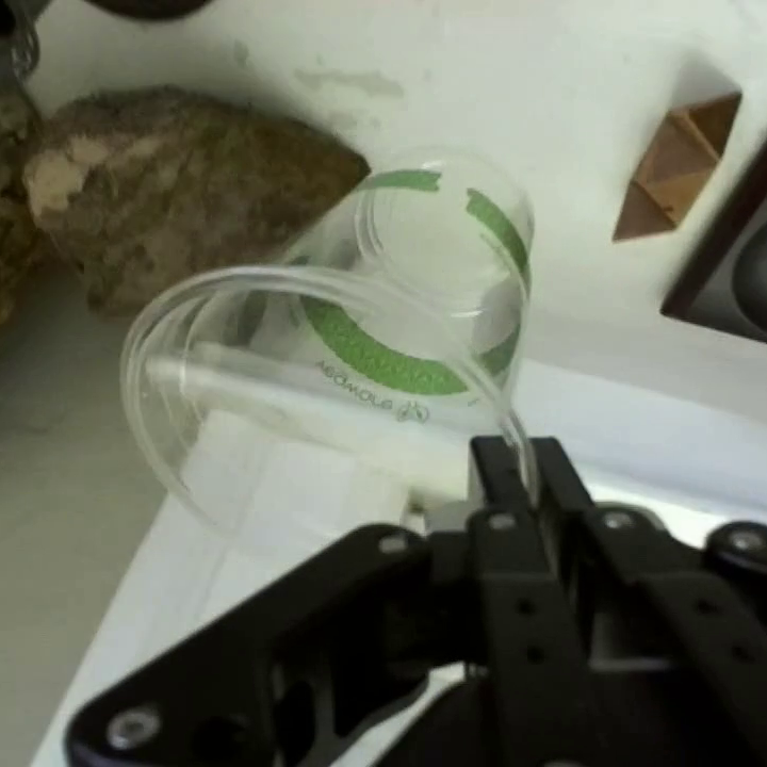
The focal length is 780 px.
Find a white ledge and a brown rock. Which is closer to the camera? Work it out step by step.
White ledge: pixel (572, 65), depth ≈ 27.4 cm
Brown rock: pixel (177, 191), depth ≈ 30.3 cm
Compare the depths: 27.4 < 30.3
Closer: white ledge
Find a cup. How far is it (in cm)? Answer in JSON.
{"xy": [380, 353], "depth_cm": 17.4}
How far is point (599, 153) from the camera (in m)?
0.300
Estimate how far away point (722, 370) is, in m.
0.378
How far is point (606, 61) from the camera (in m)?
0.270
